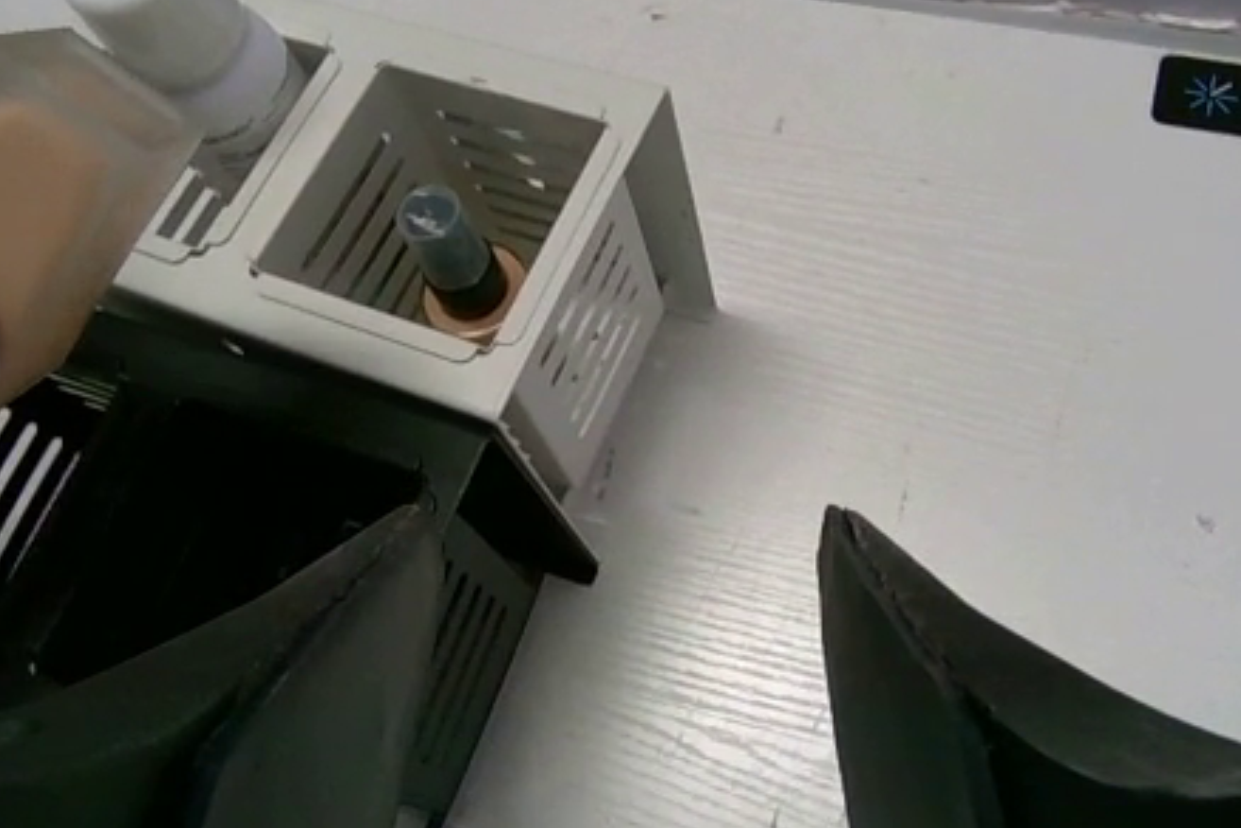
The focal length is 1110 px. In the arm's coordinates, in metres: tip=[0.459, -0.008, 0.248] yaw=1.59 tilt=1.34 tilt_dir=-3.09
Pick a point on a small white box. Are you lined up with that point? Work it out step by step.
Small white box: at (313, 296)
Going straight down, the gripper lands at: (758, 775)
Gap right in the picture: about -0.105 m
Gap up in the picture: about 0.105 m
Picture right, in the arm's axes = (cos(yaw), sin(yaw)) = (cos(1.59), sin(1.59)) = (-0.019, 1.000)
Picture up, in the arm's axes = (-sin(yaw), cos(yaw)) = (-1.000, -0.019)
Move = gap right * picture right + gap up * picture up = -0.105 * (-0.019, 1.000) + 0.105 * (-1.000, -0.019) = (-0.103, -0.107) m
Target = tip + move = (0.459, -0.008) + (-0.103, -0.107) = (0.356, -0.115) m
Distance to move = sqrt((-0.103)^2 + (-0.107)^2) = 0.149 m
Lined up (within 0.02 m)? 0.149 >= 0.02, so no
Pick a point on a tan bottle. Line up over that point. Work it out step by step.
Tan bottle: at (46, 163)
Going straight down, the gripper lands at: (758, 775)
Gap right in the picture: about -0.104 m
Gap up in the picture: about 0.071 m
Picture right, in the arm's axes = (cos(yaw), sin(yaw)) = (cos(1.59), sin(1.59)) = (-0.019, 1.000)
Picture up, in the arm's axes = (-sin(yaw), cos(yaw)) = (-1.000, -0.019)
Move = gap right * picture right + gap up * picture up = -0.104 * (-0.019, 1.000) + 0.071 * (-1.000, -0.019) = (-0.069, -0.105) m
Target = tip + move = (0.459, -0.008) + (-0.069, -0.105) = (0.390, -0.113) m
Distance to move = sqrt((-0.069)^2 + (-0.105)^2) = 0.126 m
Lined up already (within 0.02 m)? 0.126 >= 0.02, so no
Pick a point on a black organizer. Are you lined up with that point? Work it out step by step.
Black organizer: at (179, 469)
Going straight down, the gripper lands at: (758, 775)
Gap right in the picture: about -0.145 m
Gap up in the picture: about 0.065 m
Picture right, in the arm's axes = (cos(yaw), sin(yaw)) = (cos(1.59), sin(1.59)) = (-0.019, 1.000)
Picture up, in the arm's axes = (-sin(yaw), cos(yaw)) = (-1.000, -0.019)
Move = gap right * picture right + gap up * picture up = -0.145 * (-0.019, 1.000) + 0.065 * (-1.000, -0.019) = (-0.062, -0.146) m
Target = tip + move = (0.459, -0.008) + (-0.062, -0.146) = (0.397, -0.154) m
Distance to move = sqrt((-0.062)^2 + (-0.146)^2) = 0.159 m
Lined up (within 0.02 m)? 0.159 >= 0.02, so no
